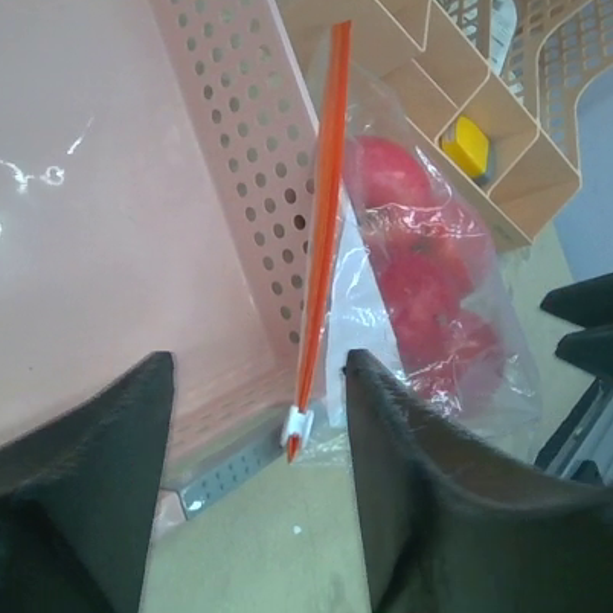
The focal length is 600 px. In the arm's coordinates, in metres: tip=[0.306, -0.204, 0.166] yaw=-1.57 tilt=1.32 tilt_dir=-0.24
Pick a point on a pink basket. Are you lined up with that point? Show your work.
Pink basket: pixel (55, 121)
Going straight down, the gripper lands at: (29, 423)
Gap right in the picture ≈ -0.013 m (measured in the arm's xy plane; from this camera angle, the point appears right of the landing spot)
Gap up in the picture ≈ 0.144 m
Picture right, in the arm's axes = (cos(yaw), sin(yaw)) = (cos(-1.57), sin(-1.57)) = (0.001, -1.000)
Picture up, in the arm's axes = (-sin(yaw), cos(yaw)) = (1.000, 0.001)
Move = gap right × picture right + gap up × picture up = -0.013 × (0.001, -1.000) + 0.144 × (1.000, 0.001) = (0.144, 0.013) m
Target = tip + move = (0.306, -0.204) + (0.144, 0.013) = (0.450, -0.191) m
Distance to move = √(0.144² + 0.013²) = 0.145 m
Lined up (within 0.02 m)? 0.145 ≥ 0.02, so no
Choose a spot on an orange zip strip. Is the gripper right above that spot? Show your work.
Orange zip strip: pixel (339, 66)
Going straight down, the gripper lands at: (29, 423)
Gap right in the picture ≈ 0.108 m
Gap up in the picture ≈ 0.197 m
Picture right, in the arm's axes = (cos(yaw), sin(yaw)) = (cos(-1.57), sin(-1.57)) = (0.001, -1.000)
Picture up, in the arm's axes = (-sin(yaw), cos(yaw)) = (1.000, 0.001)
Move = gap right × picture right + gap up × picture up = 0.108 × (0.001, -1.000) + 0.197 × (1.000, 0.001) = (0.197, -0.108) m
Target = tip + move = (0.306, -0.204) + (0.197, -0.108) = (0.503, -0.312) m
Distance to move = √(0.197² + (-0.108)²) = 0.225 m
Lined up (within 0.02 m)? 0.225 ≥ 0.02, so no
